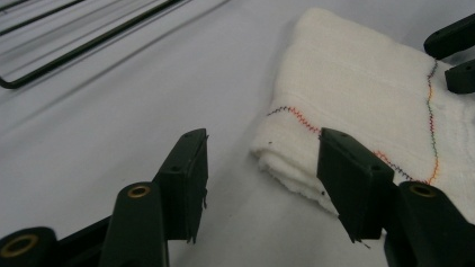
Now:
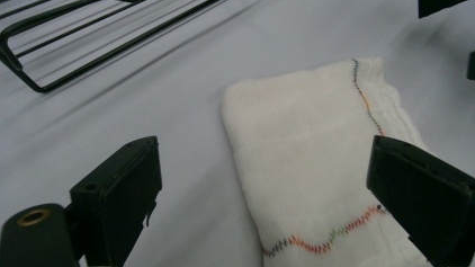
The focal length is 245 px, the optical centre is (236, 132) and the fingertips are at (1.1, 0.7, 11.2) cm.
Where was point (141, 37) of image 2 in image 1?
[122, 27]
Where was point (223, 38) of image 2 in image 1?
[213, 26]
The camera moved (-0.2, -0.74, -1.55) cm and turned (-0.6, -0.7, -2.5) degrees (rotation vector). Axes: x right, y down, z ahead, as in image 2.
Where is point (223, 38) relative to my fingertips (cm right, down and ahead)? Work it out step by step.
Match in image 1: (213, 26)
Lens distortion: small
Without the rotation = (213, 26) rotated by (0.6, 0.7, 2.5) degrees = (221, 22)
Parallax in y = 22 − 38 = -16 px
Pixels from centre = 22 − 132 = -110 px
Depth = (focal length × move down − pixels from centre × move ahead) / parallax = (245 × (-0.74) − (-110) × (-1.55)) / (-16) = (-181.3 − 170.5) / (-16) = -351.8 / (-16) = 22.0 cm
Right of the camera = (x − centre x) × depth / focal length = (223 − 236) × 22.0 / 245 = -1.2 cm
Down from the camera = (y − centre y) × depth / focal length = (38 − 132) × 22.0 / 245 = -8.4 cm
Offset = (right, down, depth) − fingertips = (-1.2, -8.4, 22.0) − (1.1, 0.7, 11.2) = (-2.3, -9.1, 10.8) cm
Between the fingers? no
